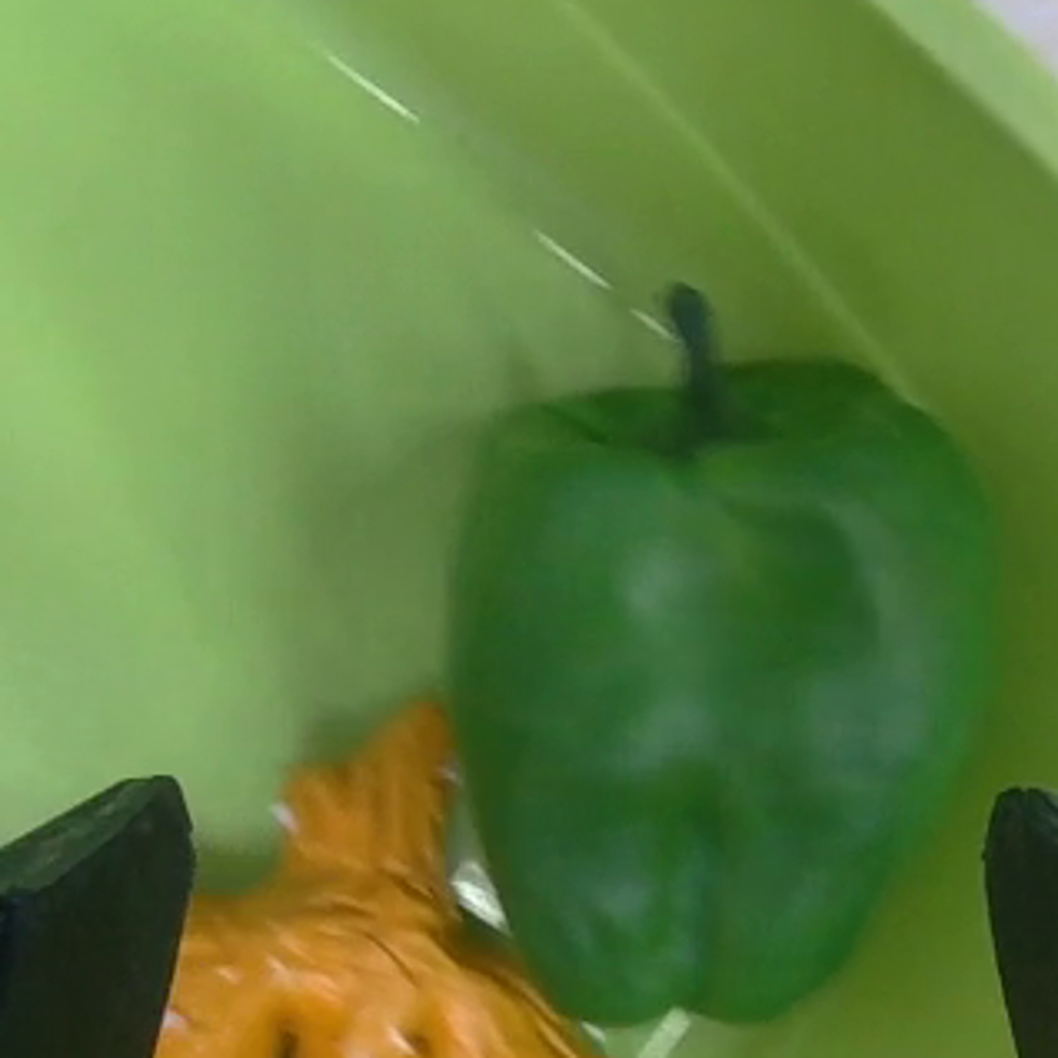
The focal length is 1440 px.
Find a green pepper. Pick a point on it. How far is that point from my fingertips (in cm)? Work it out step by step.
Where the fingertips would meet: pixel (575, 829), depth ~ 14.9 cm
Green pepper: pixel (723, 550), depth ~ 16.5 cm
Ahead = object depth - fingertip depth = 16.5 - 14.9 = 1.6 cm
Right of the fingertips ~ 1.7 cm
Down from the fingertips ~ -3.0 cm
Straight-line distance = sqrt(ahead**2 + right**2 + down**2) = sqrt(1.6**2 + 1.7**2 + (-3.0)**2) = 3.8 cm
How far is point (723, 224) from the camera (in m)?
0.208
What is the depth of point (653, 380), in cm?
22.8
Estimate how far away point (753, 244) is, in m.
0.208
